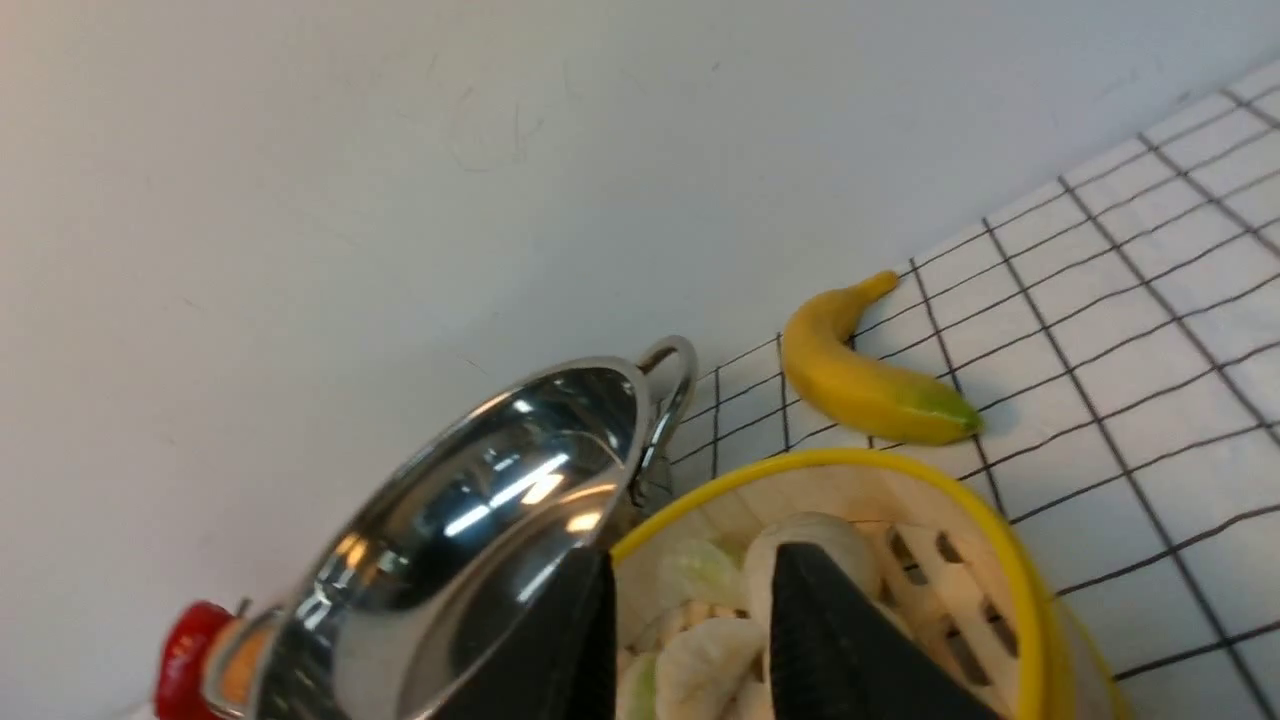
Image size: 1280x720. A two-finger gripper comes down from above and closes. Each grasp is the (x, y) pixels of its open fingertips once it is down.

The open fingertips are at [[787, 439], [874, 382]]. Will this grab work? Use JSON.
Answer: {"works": false, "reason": "blocked"}

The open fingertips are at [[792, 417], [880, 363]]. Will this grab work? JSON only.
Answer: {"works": true}

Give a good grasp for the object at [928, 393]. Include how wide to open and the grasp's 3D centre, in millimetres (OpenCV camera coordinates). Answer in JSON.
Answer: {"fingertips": [[840, 458], [888, 358]], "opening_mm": 73, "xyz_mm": [105, 15, 460]}

